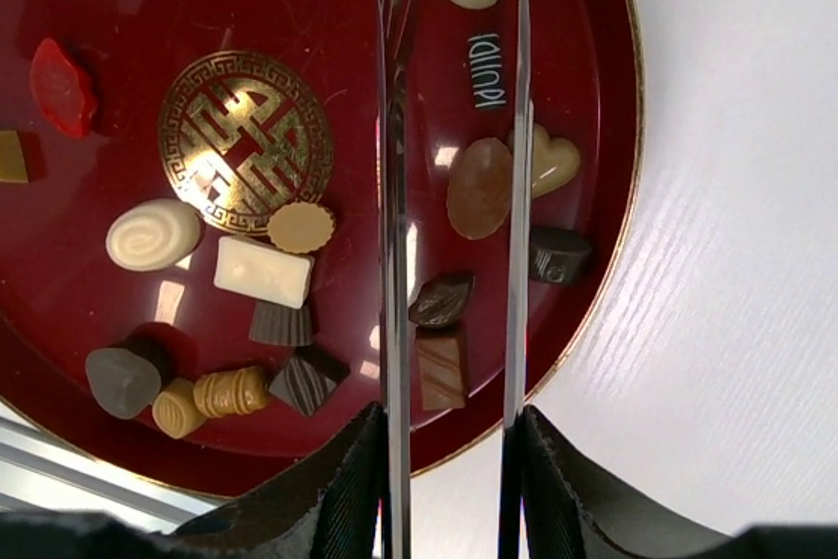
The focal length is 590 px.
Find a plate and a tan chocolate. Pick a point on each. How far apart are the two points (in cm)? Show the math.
Plate: pixel (56, 302), depth ≈ 25.8 cm
Tan chocolate: pixel (234, 392), depth ≈ 25.4 cm
Difference across the image ≈ 9.0 cm
Depth difference = 25.8 - 25.4 = 0.4 cm
Total distance = sqrt(difference across the image^2 + depth difference^2) = sqrt(9.0^2 + 0.4^2) = 9.0 cm
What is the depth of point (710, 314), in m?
0.253
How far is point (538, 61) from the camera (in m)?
0.219
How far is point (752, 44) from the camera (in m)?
0.218
